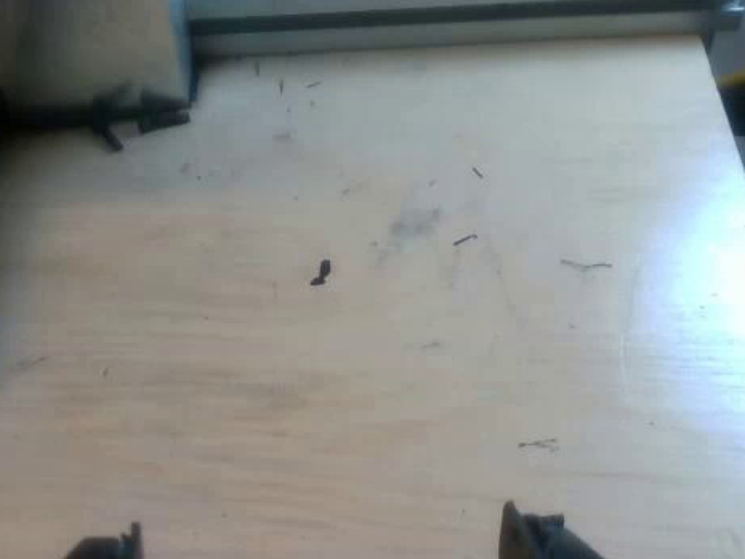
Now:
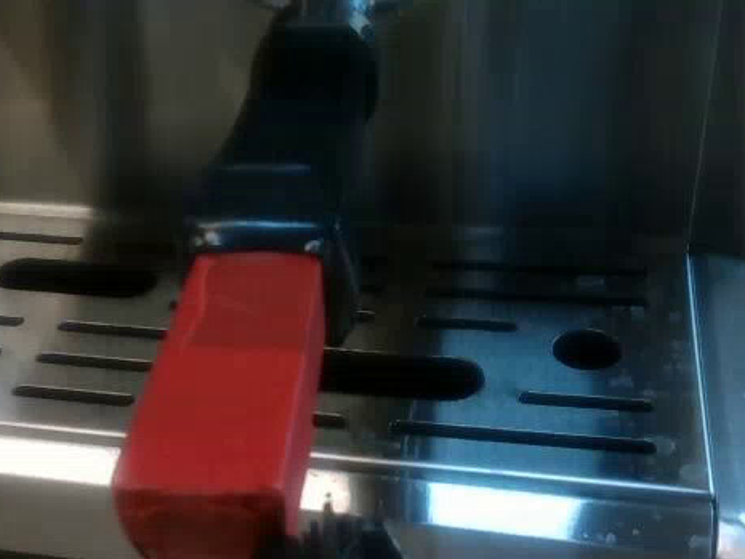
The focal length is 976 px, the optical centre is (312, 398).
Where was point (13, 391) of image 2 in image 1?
out of view
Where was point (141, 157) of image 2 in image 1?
out of view
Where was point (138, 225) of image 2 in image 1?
out of view
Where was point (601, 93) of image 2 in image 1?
out of view
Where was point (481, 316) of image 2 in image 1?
out of view
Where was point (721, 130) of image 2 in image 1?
out of view
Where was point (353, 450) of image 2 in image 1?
out of view
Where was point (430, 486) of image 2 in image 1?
out of view
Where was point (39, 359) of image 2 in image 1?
out of view
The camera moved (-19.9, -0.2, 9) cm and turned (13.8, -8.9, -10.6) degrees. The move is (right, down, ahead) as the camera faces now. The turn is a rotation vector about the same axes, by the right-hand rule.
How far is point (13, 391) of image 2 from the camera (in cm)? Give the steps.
Same point in image 1: out of view, so can't triangulate
Estimated depth: about 29.0 cm
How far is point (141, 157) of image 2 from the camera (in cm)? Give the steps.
Same point in image 1: out of view, so can't triangulate
Estimated depth: about 33.9 cm
